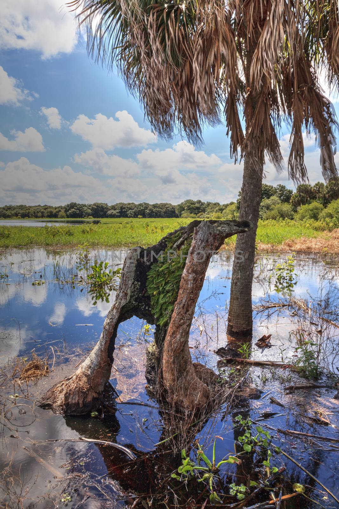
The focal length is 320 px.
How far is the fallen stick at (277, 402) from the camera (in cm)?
395.0
